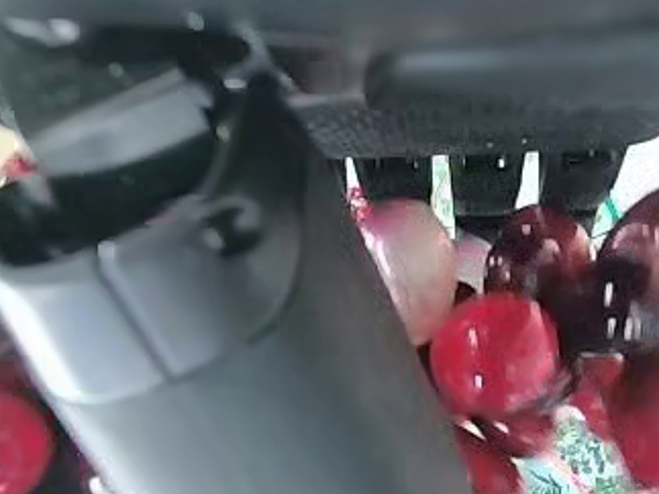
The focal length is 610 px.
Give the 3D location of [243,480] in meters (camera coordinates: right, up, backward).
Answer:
(-0.009, -0.024, -0.060)

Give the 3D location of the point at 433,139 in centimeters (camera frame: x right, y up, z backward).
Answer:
(1.4, 1.4, -8.2)

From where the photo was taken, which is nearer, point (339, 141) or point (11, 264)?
point (11, 264)

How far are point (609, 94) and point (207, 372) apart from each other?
4.7 centimetres

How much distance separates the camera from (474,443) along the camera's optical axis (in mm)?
118

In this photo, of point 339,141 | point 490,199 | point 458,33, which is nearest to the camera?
point 458,33

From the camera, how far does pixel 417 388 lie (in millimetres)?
72

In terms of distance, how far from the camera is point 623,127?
74mm

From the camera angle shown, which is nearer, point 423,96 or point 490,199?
point 423,96

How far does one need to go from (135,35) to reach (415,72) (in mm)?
24

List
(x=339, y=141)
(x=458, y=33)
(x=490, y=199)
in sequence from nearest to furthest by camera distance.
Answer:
(x=458, y=33), (x=339, y=141), (x=490, y=199)

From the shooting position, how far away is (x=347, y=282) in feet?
0.21

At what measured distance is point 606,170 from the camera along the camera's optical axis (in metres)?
0.12

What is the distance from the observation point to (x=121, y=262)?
53 mm

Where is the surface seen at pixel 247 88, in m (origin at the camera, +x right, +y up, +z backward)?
(-0.007, 0.014, -0.060)

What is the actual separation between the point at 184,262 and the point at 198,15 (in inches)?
0.78

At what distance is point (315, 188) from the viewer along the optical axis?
63 millimetres

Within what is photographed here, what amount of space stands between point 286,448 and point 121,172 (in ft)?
0.10

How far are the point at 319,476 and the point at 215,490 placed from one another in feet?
0.03

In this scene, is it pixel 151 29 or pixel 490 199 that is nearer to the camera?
pixel 151 29

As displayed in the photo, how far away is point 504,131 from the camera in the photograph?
7.8cm

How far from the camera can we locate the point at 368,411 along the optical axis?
64 millimetres
